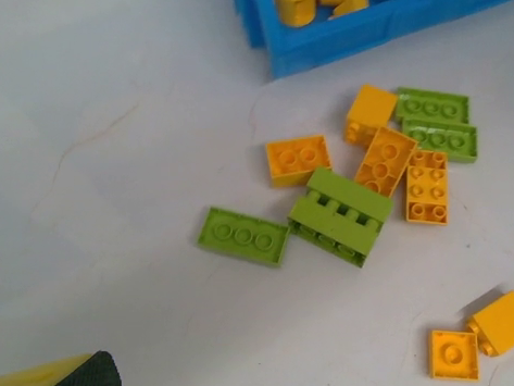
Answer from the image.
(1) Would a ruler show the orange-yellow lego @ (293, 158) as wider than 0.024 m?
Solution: Yes
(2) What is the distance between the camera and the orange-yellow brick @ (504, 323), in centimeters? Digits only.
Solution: 29.6
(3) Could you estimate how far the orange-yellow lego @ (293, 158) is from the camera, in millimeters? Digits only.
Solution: 338
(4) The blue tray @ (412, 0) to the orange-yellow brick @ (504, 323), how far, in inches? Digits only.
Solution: 10.7
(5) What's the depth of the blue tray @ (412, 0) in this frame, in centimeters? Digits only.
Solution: 36.2
